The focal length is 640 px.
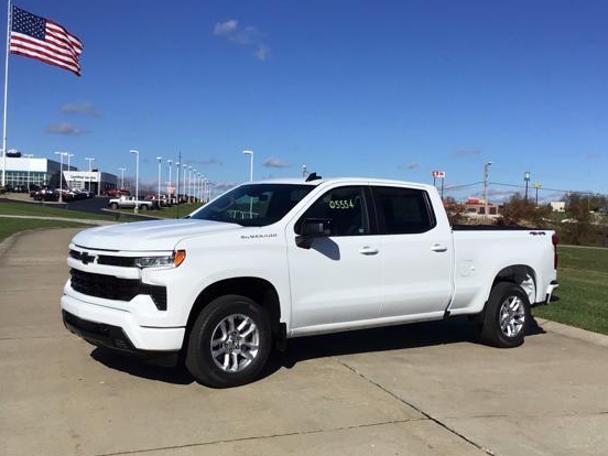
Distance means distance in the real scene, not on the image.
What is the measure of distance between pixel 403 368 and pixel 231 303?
2.00 m

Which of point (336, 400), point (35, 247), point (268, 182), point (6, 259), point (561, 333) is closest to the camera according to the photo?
point (336, 400)

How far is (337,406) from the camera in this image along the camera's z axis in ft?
17.0

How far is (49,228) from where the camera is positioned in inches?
1027

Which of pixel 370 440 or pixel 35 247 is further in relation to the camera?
pixel 35 247

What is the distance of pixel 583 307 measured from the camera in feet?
35.4

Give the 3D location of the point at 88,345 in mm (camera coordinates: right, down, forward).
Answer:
(-2265, 1234, 6812)

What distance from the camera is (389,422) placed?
16.0 feet

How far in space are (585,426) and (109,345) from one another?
391cm

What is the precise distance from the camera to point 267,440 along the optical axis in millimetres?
4450

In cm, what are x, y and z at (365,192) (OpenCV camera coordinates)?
(63, -37, 665)

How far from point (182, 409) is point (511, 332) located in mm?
4332

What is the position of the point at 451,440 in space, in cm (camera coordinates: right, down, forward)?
(106, 152, 460)

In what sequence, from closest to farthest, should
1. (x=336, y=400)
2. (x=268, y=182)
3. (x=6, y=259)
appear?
(x=336, y=400) < (x=268, y=182) < (x=6, y=259)

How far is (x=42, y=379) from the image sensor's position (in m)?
5.65

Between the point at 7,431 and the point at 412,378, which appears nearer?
the point at 7,431

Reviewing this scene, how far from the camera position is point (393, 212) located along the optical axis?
22.3 feet

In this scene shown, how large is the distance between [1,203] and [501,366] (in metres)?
50.2

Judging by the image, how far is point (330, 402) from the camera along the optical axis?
17.3 feet

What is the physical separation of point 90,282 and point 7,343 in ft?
6.33

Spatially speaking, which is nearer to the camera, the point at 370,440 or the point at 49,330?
the point at 370,440

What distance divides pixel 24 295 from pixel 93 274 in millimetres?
4843

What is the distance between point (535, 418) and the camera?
5218 mm
